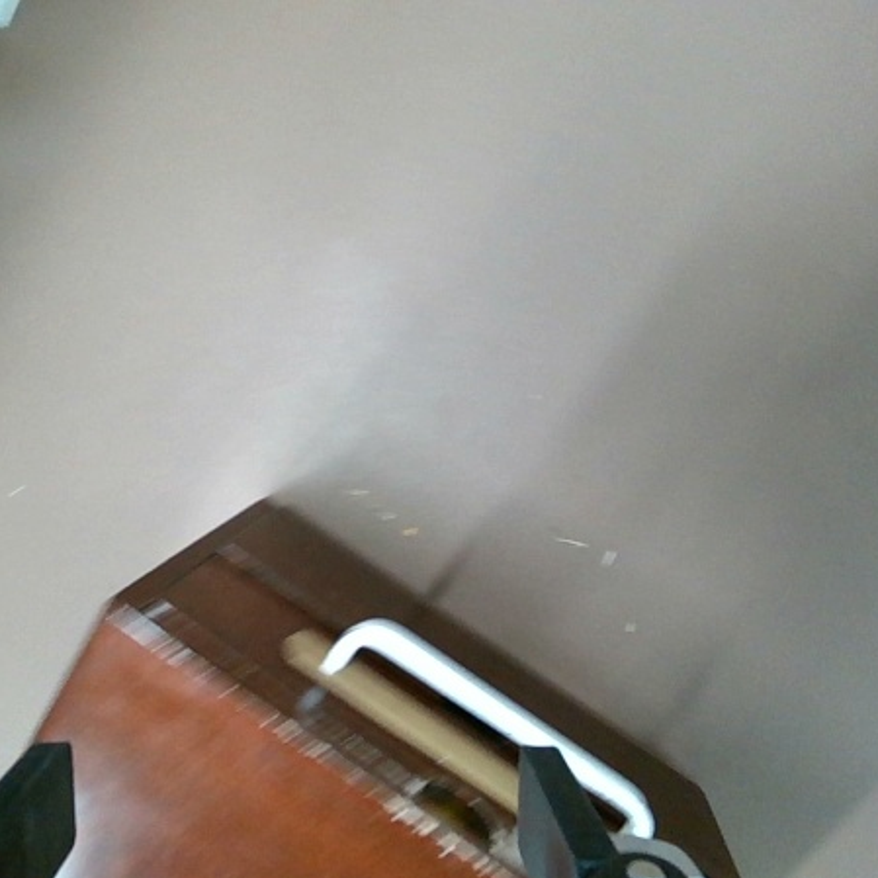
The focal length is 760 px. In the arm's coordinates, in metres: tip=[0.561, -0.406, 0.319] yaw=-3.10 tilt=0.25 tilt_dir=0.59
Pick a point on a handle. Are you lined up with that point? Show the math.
Handle: pixel (478, 704)
Where the gripper would land: (439, 463)
Error right in the image ≈ 0.033 m
Error up in the image ≈ -0.077 m
Image right, in the arm's axes = (cos(yaw), sin(yaw)) = (cos(-3.10), sin(-3.10)) = (-0.999, -0.042)
Image up, in the arm's axes = (-sin(yaw), cos(yaw)) = (0.042, -0.999)
Move = error right × image right + error up × image up = 0.033 × (-0.999, -0.042) + (-0.077) × (0.042, -0.999) = (-0.036, 0.076) m
New position = tip + move = (0.561, -0.406) + (-0.036, 0.076) = (0.525, -0.330) m
Length of the move = √((-0.036)² + 0.076²) = 0.084 m
Lined up (within 0.02 m)? 0.084 ≥ 0.02, so no
